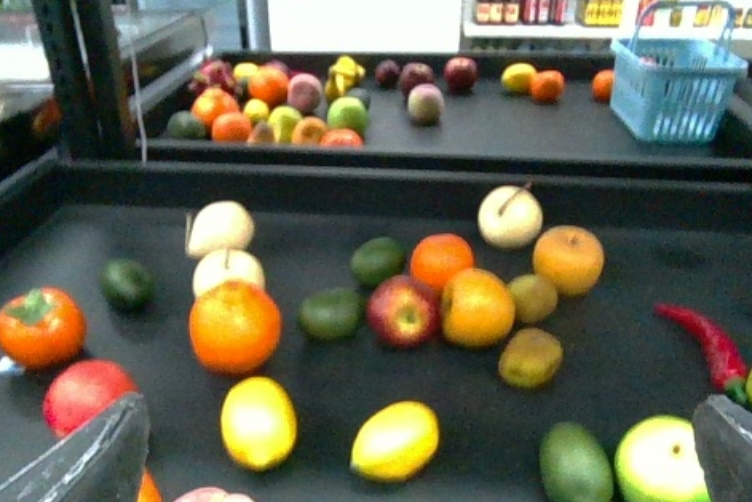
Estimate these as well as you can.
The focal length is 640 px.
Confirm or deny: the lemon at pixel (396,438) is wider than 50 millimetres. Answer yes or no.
yes

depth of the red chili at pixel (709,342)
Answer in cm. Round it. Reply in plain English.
Measured from the camera, the red chili at pixel (709,342) is 71 centimetres away.

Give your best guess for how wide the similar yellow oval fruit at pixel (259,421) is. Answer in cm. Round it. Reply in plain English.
The breadth of the similar yellow oval fruit at pixel (259,421) is about 7 centimetres.

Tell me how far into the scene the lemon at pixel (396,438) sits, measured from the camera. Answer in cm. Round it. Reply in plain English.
Measured from the camera, the lemon at pixel (396,438) is 56 centimetres away.

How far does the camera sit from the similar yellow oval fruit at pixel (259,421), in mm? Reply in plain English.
The distance between the lens and the similar yellow oval fruit at pixel (259,421) is 574 millimetres.

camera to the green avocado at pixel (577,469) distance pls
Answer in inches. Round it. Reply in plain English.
In this image, the depth of the green avocado at pixel (577,469) is roughly 21 inches.

